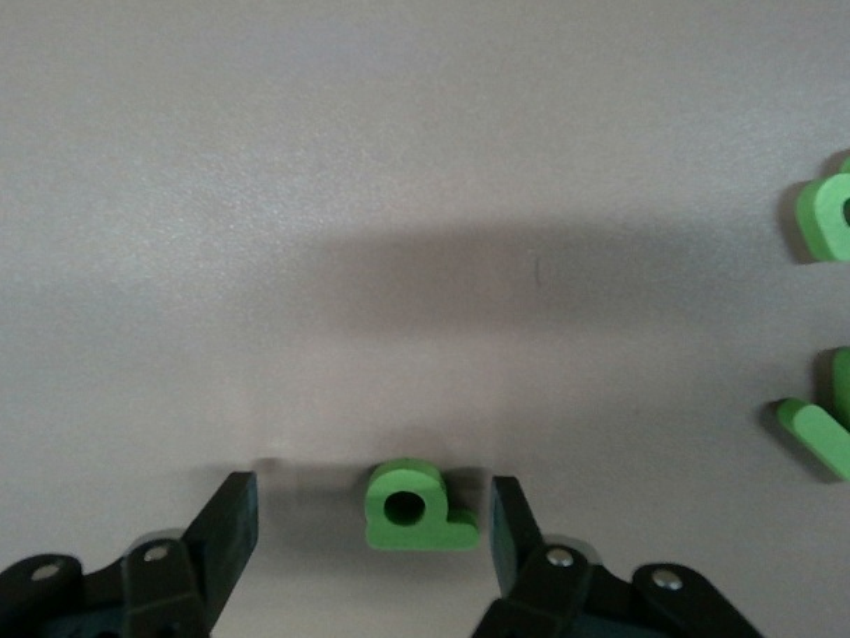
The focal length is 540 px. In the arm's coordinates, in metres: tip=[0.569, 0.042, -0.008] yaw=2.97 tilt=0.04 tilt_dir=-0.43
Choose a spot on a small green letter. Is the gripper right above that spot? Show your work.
Small green letter: pixel (417, 507)
Going straight down, the gripper lands at: (373, 513)
Gap right in the picture ≈ 0.014 m
Gap up in the picture ≈ 0.003 m
Picture right, in the arm's axes = (cos(yaw), sin(yaw)) = (cos(2.97), sin(2.97)) = (-0.985, 0.171)
Picture up, in the arm's axes = (-sin(yaw), cos(yaw)) = (-0.171, -0.985)
Move = gap right · picture right + gap up · picture up = 0.014 · (-0.985, 0.171) + 0.003 · (-0.171, -0.985) = (-0.014, -0.001) m
Target = tip + move = (0.569, 0.042) + (-0.014, -0.001) = (0.555, 0.041) m
Distance to move = √((-0.014)² + (-0.001)²) = 0.014 m
Lined up (within 0.02 m)? 0.014 < 0.02, so yes
